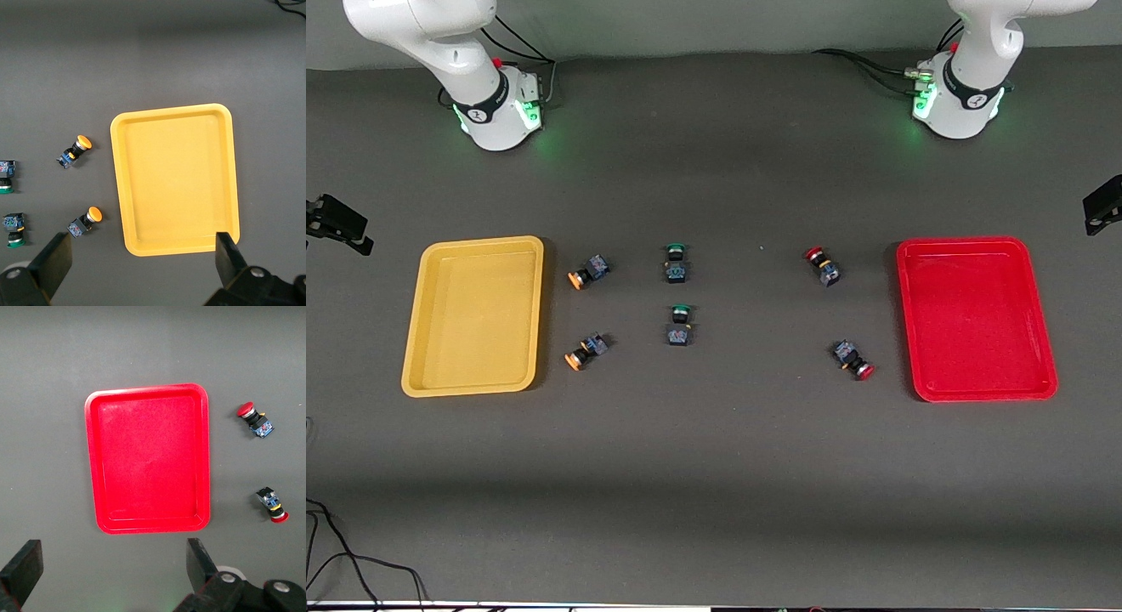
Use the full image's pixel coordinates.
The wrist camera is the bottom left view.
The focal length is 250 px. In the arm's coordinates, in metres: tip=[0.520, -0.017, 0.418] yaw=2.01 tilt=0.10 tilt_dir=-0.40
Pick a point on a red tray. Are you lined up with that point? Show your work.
Red tray: pixel (147, 459)
Spot straight below the gripper: (139, 461)
Gap right in the image ≈ 0.020 m
Gap up in the image ≈ 0.004 m
Image right, in the arm's axes = (cos(yaw), sin(yaw)) = (cos(2.01), sin(2.01)) = (-0.425, 0.905)
Image up, in the arm's axes = (-sin(yaw), cos(yaw)) = (-0.905, -0.425)
Move = gap right · image right + gap up · image up = 0.020 · (-0.425, 0.905) + 0.004 · (-0.905, -0.425) = (-0.012, 0.016) m
Target = tip + move = (0.520, -0.017) + (-0.012, 0.016) = (0.508, -0.001) m
Distance to move = √((-0.012)² + 0.016²) = 0.02000 m
Lined up (within 0.02 m)? 0.02000 ≥ 0.02, so no
